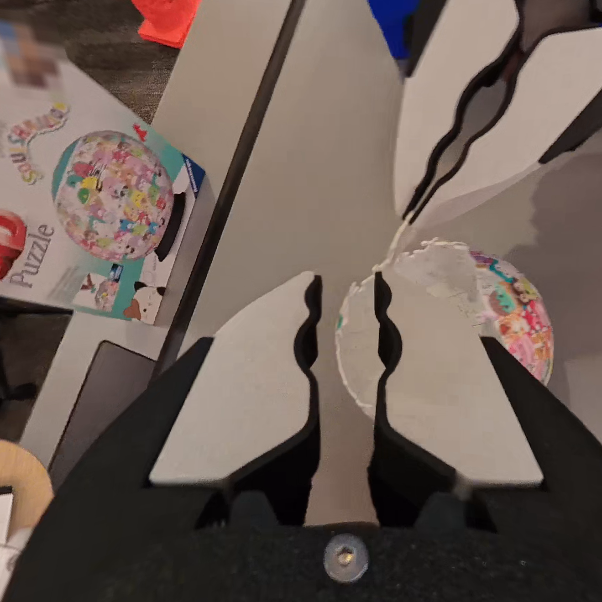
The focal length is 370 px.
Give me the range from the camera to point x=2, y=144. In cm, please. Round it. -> Along the camera's viewing axis, point x=2, y=144 is 30 centimeters out.
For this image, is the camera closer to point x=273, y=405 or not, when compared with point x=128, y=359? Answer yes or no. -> yes
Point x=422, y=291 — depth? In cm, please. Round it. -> The camera sees point x=422, y=291 at a depth of 11 centimeters.
